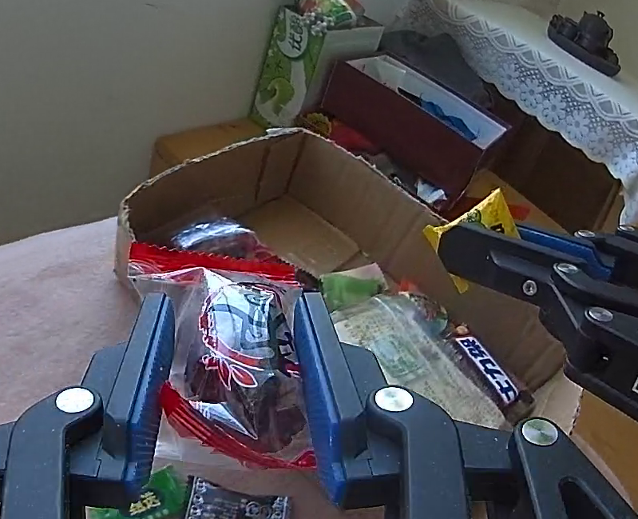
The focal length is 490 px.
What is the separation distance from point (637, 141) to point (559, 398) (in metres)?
0.848

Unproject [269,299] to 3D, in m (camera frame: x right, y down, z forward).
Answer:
(-0.013, 0.010, 0.127)

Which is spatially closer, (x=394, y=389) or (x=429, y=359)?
(x=394, y=389)

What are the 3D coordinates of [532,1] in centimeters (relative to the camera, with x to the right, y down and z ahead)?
(87.4, -93.8, 158.5)

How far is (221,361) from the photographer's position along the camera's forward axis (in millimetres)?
111

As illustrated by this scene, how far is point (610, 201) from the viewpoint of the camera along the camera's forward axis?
1.257 m

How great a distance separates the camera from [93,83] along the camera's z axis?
2.073ft

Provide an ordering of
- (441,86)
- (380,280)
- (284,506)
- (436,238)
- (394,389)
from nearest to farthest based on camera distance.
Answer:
(394,389), (436,238), (284,506), (380,280), (441,86)

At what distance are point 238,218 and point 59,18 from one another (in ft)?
1.397

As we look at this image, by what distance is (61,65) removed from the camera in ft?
1.869

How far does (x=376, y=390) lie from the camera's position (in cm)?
8.9

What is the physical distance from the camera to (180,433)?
103mm

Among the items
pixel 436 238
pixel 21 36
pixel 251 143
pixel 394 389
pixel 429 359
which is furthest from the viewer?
pixel 21 36

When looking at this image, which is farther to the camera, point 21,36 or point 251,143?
point 21,36

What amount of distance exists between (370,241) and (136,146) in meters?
0.583

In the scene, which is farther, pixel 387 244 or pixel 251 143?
pixel 387 244

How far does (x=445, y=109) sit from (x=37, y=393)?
86.6 cm

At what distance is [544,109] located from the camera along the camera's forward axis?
0.986m

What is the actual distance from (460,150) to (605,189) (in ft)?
2.640

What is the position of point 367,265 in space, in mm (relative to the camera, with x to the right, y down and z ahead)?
(34, 4, 347)

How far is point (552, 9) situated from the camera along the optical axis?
180.9 cm

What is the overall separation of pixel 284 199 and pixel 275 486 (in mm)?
220

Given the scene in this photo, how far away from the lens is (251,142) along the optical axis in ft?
1.028
